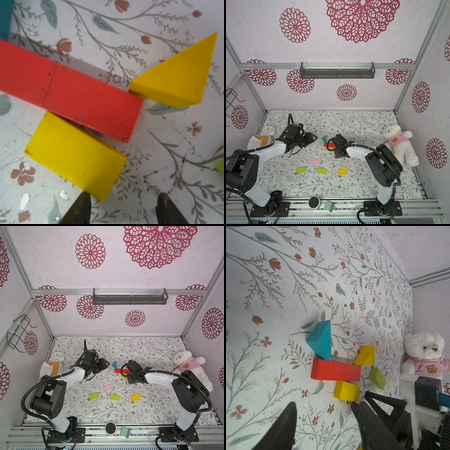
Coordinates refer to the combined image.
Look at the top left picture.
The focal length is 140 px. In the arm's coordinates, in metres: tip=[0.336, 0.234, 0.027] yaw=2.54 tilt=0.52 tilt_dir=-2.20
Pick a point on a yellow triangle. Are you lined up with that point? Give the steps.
Yellow triangle: pixel (178, 79)
Going straight down, the gripper lands at: (123, 194)
Error right in the picture ≈ 0.030 m
Error up in the picture ≈ 0.071 m
Picture right, in the arm's axes = (cos(yaw), sin(yaw)) = (cos(2.54), sin(2.54)) = (-0.824, 0.566)
Picture up, in the arm's axes = (-sin(yaw), cos(yaw)) = (-0.566, -0.824)
Move = error right × picture right + error up × picture up = 0.030 × (-0.824, 0.566) + 0.071 × (-0.566, -0.824) = (-0.065, -0.042) m
Goal = tip + move = (0.336, 0.234) + (-0.065, -0.042) = (0.271, 0.192) m
Length of the move = √((-0.065)² + (-0.042)²) = 0.077 m
Lined up (within 0.02 m)? 0.077 ≥ 0.02, so no
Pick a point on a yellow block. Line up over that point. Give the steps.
Yellow block: pixel (74, 157)
Going straight down, the gripper lands at: (123, 194)
Error right in the picture ≈ -0.032 m
Error up in the picture ≈ 0.029 m
Picture right, in the arm's axes = (cos(yaw), sin(yaw)) = (cos(2.54), sin(2.54)) = (-0.824, 0.566)
Picture up, in the arm's axes = (-sin(yaw), cos(yaw)) = (-0.566, -0.824)
Move = error right × picture right + error up × picture up = -0.032 × (-0.824, 0.566) + 0.029 × (-0.566, -0.824) = (0.010, -0.042) m
Goal = tip + move = (0.336, 0.234) + (0.010, -0.042) = (0.346, 0.192) m
Length of the move = √(0.010² + (-0.042)²) = 0.043 m
Already lined up (within 0.02 m)? 0.043 ≥ 0.02, so no
